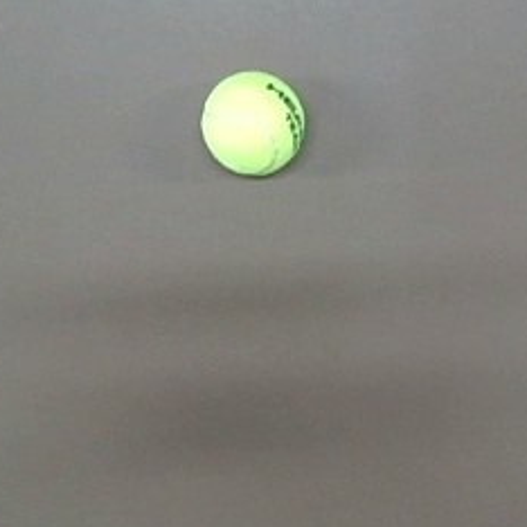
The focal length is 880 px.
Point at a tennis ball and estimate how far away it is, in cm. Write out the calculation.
Pixel: (253, 122)
Edge pixels: (217, 159), (289, 87)
Span in the image = √((289 − 217)² + (159 − 87)²) = 102 px
True span ≈ 6.3 cm
Depth = focal length × true span / span in the image = 880 × 6.3 / 102 = 54.4 cm
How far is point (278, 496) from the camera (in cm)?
64.8
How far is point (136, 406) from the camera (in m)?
0.63
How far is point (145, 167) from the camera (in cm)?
59.6
